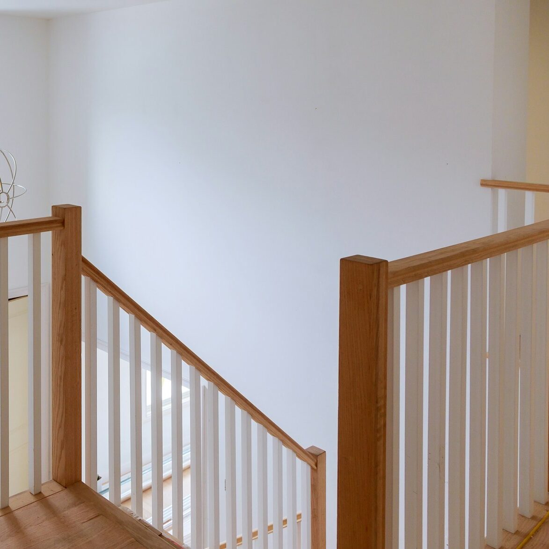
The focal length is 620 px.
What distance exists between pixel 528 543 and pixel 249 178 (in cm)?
361

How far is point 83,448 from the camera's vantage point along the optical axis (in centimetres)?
586

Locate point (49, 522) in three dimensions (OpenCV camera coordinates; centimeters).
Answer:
(-68, 75, 188)

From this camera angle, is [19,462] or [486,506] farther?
[19,462]

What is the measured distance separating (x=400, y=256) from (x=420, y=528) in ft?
9.17

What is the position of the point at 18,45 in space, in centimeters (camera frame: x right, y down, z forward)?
(-259, -232, 630)

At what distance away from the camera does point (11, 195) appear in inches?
246

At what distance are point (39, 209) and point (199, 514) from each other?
5.15 m

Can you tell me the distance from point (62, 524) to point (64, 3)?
5.03 metres

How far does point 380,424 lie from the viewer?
1.08 m

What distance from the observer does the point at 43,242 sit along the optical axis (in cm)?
211

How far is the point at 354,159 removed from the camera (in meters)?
4.15

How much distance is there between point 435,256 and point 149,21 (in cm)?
485

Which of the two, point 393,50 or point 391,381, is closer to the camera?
point 391,381

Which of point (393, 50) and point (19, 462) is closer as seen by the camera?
point (393, 50)

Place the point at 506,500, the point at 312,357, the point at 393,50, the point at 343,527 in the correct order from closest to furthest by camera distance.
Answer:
the point at 343,527 < the point at 506,500 < the point at 393,50 < the point at 312,357

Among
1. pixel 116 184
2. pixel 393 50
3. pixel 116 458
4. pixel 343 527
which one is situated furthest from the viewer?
pixel 116 184

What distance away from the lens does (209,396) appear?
7.87 ft

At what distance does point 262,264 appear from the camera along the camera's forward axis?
4.79m

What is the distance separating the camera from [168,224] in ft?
17.9

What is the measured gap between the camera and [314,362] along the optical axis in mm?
4578

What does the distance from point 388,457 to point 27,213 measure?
6212 millimetres

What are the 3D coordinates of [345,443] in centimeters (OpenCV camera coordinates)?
(13, 30, 111)
